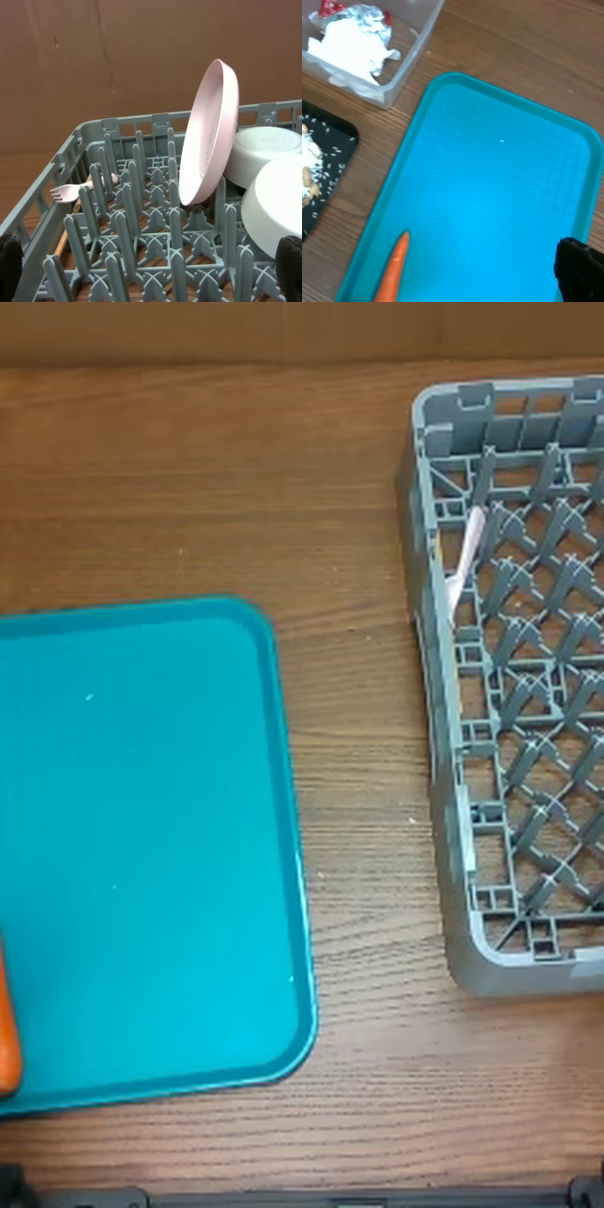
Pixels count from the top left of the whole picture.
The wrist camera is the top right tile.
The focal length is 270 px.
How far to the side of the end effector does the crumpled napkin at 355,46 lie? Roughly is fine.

Probably 11 centimetres left.

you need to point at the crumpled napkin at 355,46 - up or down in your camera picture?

Up, in its own frame.

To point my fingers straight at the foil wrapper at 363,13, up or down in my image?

Direction: up.

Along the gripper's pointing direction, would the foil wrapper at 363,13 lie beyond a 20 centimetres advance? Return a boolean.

true

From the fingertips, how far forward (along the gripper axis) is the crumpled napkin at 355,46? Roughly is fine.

The crumpled napkin at 355,46 is 37 centimetres ahead.

